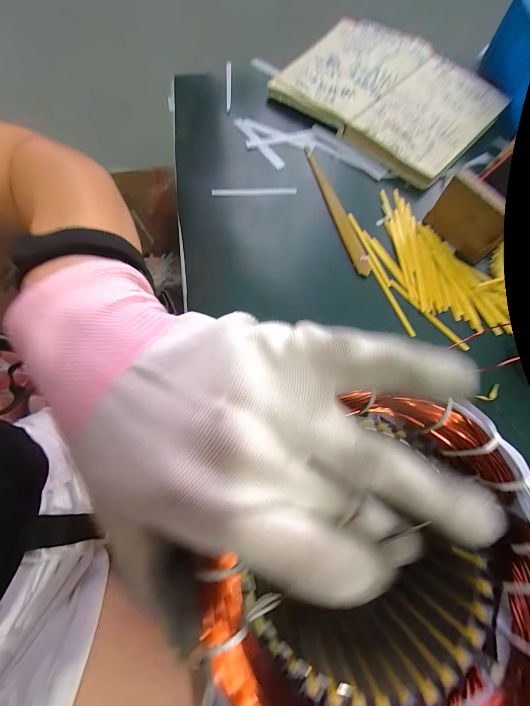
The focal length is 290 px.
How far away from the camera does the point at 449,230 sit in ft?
1.116

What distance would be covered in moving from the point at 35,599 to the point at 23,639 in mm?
59

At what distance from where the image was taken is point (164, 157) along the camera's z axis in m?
0.704

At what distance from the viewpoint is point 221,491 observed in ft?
0.275

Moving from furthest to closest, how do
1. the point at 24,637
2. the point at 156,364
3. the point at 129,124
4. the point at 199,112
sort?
the point at 129,124, the point at 199,112, the point at 24,637, the point at 156,364

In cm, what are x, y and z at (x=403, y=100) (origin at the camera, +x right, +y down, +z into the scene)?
(19.9, -36.4, 41.9)

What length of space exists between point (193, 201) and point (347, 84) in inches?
11.36

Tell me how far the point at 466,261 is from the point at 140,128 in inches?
26.46

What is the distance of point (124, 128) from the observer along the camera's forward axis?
62.2cm

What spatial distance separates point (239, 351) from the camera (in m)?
0.099

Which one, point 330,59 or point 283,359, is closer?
point 283,359

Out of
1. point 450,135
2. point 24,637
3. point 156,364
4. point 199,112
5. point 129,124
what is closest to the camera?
point 156,364

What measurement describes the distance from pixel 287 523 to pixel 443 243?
385 millimetres

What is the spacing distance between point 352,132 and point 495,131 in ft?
0.674

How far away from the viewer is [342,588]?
87 millimetres

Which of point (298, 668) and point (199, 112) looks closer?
point (298, 668)

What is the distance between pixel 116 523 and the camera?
0.101m

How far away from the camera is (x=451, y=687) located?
10.9cm

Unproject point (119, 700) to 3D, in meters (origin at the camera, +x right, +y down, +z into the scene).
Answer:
(-0.178, 0.426, 0.357)

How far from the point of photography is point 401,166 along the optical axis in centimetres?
38.2

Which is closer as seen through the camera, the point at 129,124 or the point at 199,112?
the point at 199,112

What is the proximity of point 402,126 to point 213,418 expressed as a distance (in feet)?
1.619

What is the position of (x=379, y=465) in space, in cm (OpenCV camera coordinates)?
(3.5, 3.5, 9.0)
